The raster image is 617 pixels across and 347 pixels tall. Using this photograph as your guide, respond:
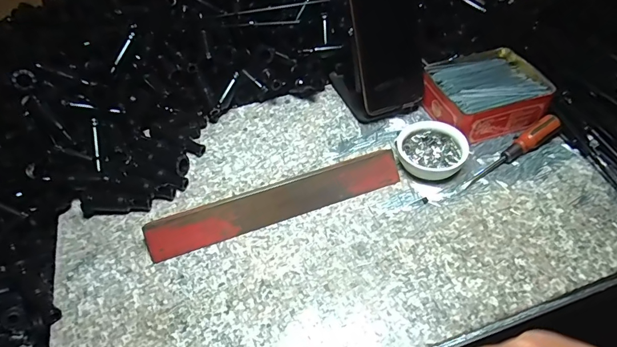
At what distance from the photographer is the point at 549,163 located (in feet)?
1.475

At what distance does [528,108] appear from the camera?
459mm

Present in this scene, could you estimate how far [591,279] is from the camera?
1.181 ft

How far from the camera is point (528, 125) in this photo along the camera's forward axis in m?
0.476

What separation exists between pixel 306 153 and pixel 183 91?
0.577ft

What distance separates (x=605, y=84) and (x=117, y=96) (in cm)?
57.1

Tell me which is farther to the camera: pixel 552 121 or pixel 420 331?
pixel 552 121

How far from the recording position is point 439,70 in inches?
19.83

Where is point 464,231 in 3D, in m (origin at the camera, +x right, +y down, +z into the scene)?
(0.150, 0.057, 0.397)

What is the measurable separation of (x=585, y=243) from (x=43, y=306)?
0.491m

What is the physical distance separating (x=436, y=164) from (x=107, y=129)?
37.6 centimetres

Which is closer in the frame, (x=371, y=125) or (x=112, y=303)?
(x=112, y=303)

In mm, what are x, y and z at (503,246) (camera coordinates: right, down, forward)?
(182, 68, 385)

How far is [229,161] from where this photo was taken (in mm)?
475

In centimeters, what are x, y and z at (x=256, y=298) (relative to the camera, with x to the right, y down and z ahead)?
(-4.5, 10.9, 36.1)

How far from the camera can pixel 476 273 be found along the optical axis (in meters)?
0.368

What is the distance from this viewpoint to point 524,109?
18.04 inches

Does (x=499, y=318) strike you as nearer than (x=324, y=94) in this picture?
Yes

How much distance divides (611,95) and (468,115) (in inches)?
6.80

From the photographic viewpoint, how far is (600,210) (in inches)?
16.05

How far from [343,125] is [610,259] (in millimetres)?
299

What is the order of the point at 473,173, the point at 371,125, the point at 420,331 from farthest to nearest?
the point at 371,125 > the point at 473,173 > the point at 420,331

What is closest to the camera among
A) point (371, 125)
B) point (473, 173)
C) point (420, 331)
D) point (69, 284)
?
point (420, 331)
